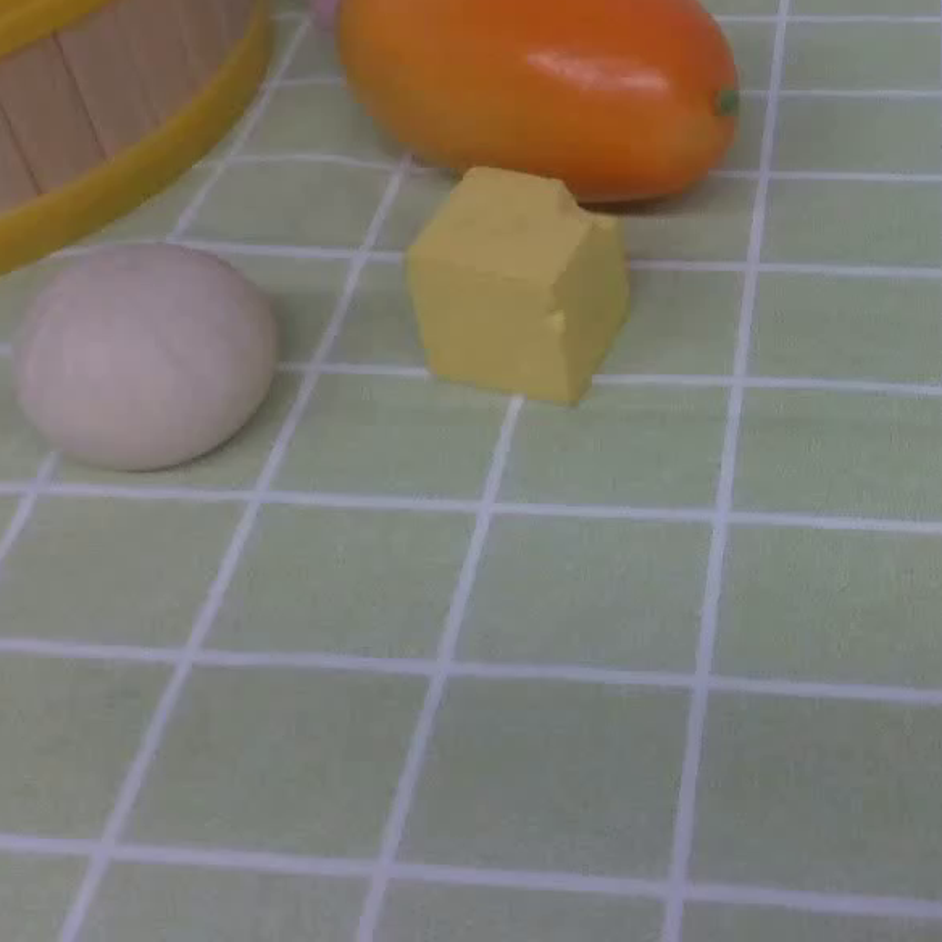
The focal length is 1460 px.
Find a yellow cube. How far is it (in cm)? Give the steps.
Pixel: (516, 258)
Opposite edges: (495, 388), (538, 178)
Size in pixels = √((538 − 495)² + (388 − 178)²) = 214 px
Physical size ≈ 4.7 cm
Distance = focal length × physical size ÷ size in pixels = 1460 × 4.7 ÷ 214 = 32.1 cm
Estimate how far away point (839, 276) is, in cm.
34.6
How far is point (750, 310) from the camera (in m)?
0.340
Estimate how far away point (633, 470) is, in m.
0.305
